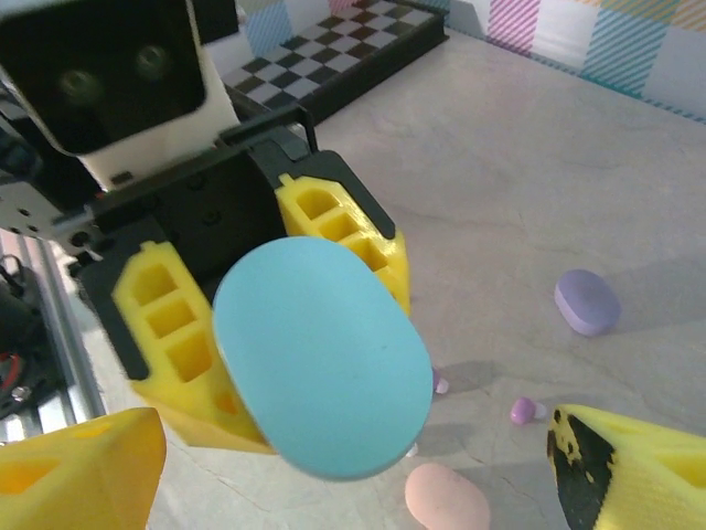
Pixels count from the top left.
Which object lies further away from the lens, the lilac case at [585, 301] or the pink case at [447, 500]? The lilac case.
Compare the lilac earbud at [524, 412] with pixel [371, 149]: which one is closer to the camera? The lilac earbud at [524, 412].
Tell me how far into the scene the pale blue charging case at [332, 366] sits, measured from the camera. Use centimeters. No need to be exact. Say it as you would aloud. Nine centimetres.
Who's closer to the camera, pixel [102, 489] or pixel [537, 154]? Pixel [102, 489].
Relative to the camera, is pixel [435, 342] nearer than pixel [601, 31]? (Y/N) Y.
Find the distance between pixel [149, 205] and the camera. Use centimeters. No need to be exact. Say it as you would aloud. Fourteen centimetres.
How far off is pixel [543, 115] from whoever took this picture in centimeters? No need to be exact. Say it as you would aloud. Fifty-six centimetres.
